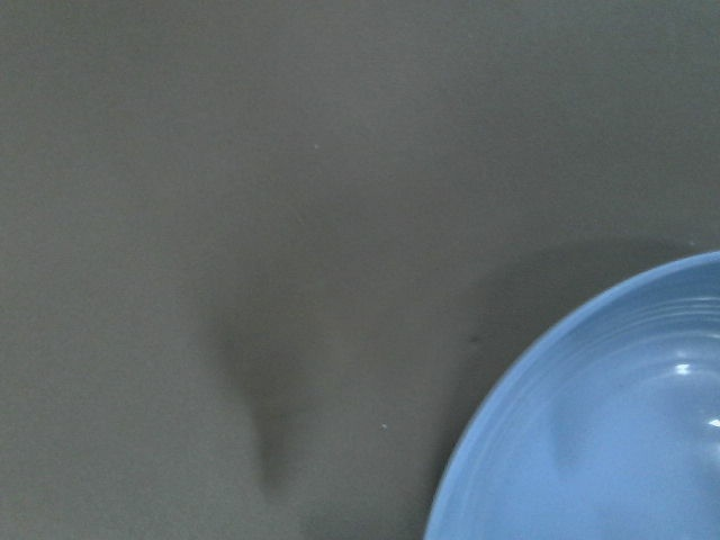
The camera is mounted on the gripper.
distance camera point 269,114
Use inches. I'd say 6.1in.
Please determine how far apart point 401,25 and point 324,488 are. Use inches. roughly 5.7in
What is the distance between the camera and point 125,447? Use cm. Estimated at 15.5cm.
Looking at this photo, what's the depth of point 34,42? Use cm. Depth: 14.5cm.
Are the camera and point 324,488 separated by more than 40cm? no
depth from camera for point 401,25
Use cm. Roughly 15.9cm.
